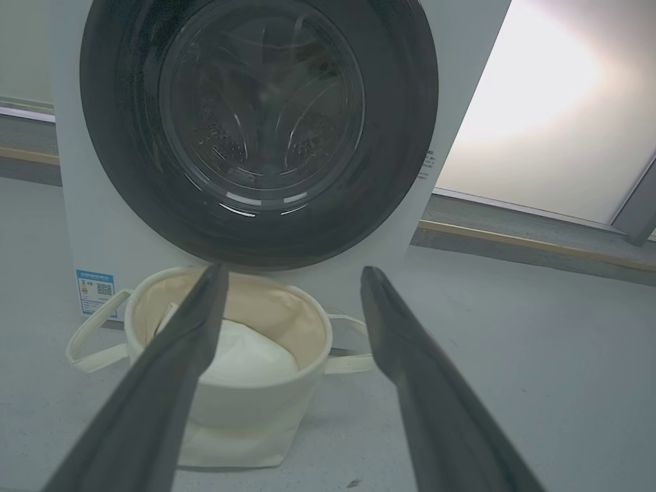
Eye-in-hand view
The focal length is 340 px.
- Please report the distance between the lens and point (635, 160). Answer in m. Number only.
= 1.69
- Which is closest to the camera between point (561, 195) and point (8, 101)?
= point (8, 101)
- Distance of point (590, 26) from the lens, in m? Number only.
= 1.33
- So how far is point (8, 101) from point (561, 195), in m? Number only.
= 2.54
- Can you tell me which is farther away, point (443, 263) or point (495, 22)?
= point (443, 263)
